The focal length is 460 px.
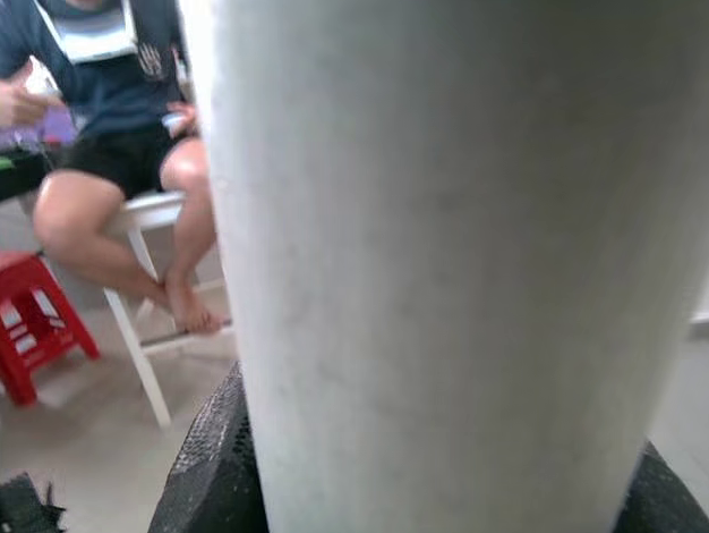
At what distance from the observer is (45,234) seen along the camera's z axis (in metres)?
0.995

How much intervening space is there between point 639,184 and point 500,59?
0.019 metres

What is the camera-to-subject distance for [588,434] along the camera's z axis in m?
0.056

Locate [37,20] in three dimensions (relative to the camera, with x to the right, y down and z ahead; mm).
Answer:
(-710, -551, 1027)

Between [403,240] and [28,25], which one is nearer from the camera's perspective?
[403,240]

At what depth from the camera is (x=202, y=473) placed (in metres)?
0.063

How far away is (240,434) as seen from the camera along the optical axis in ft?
0.220

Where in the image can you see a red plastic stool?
[33,326]

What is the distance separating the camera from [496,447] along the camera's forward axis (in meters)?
0.055

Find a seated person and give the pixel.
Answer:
[108,123]

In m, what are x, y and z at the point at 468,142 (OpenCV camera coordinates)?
(0.011, -0.011, 0.042)

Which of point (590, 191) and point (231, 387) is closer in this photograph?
point (590, 191)

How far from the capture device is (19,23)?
40.50 inches

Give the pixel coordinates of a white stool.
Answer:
[130, 339]

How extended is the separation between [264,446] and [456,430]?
0.026 metres

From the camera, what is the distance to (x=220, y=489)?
0.061m

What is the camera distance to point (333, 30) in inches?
1.60

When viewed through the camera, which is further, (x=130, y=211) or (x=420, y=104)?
(x=130, y=211)
